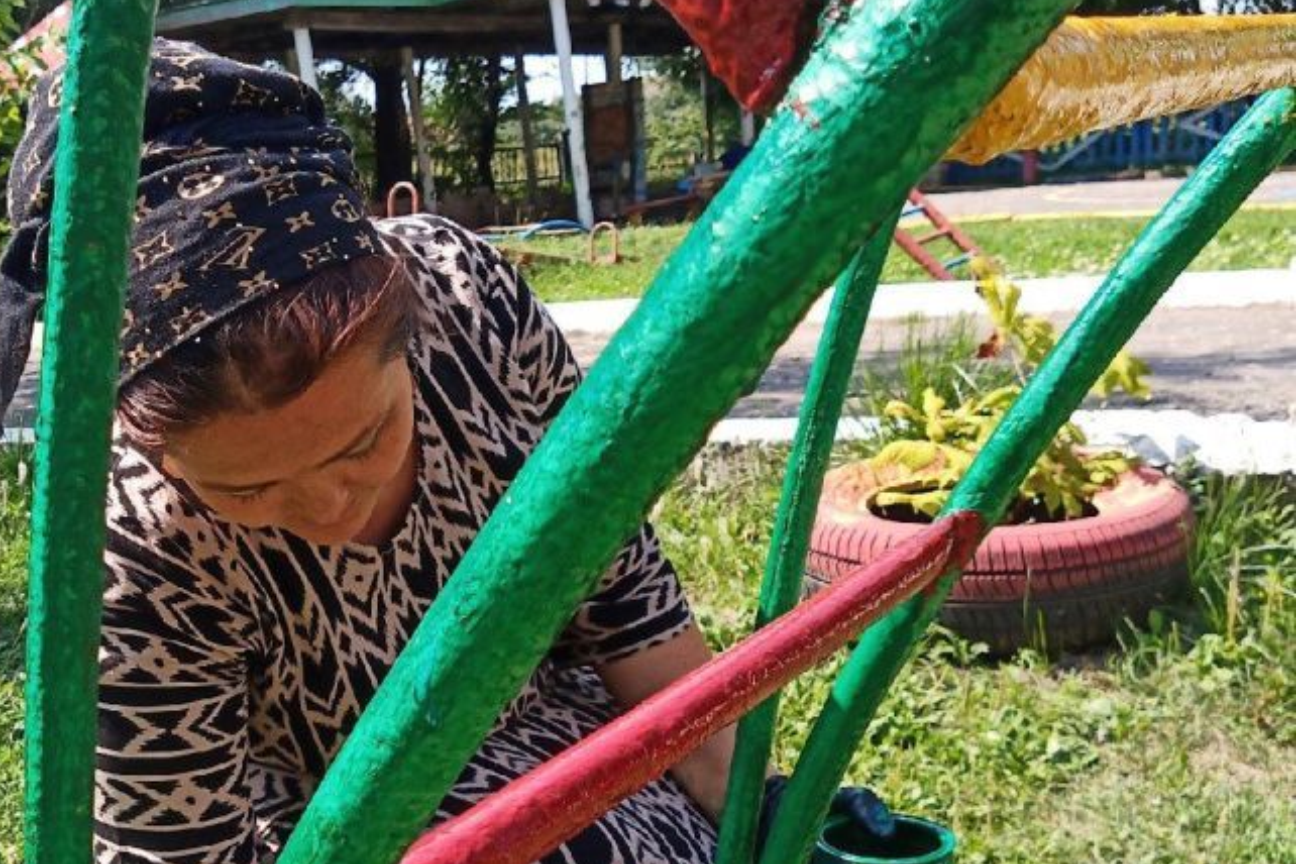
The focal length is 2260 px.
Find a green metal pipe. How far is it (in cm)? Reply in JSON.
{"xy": [766, 715], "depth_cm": 161.6}
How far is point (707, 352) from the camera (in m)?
0.869
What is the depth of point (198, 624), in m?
1.899
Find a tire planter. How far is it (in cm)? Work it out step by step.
Location: (1030, 564)
Edge pixels: (810, 550), (1188, 568)
Size in the image = √((1188 − 810)² + (568 − 550)²) = 378 px
Real size ≈ 51.3 cm
Depth = focal length × real size / size in the image = 2260 × 51.3 / 378 = 306.7 cm
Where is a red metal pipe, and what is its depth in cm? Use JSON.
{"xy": [638, 749], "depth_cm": 121.5}
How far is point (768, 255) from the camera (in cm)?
85.6
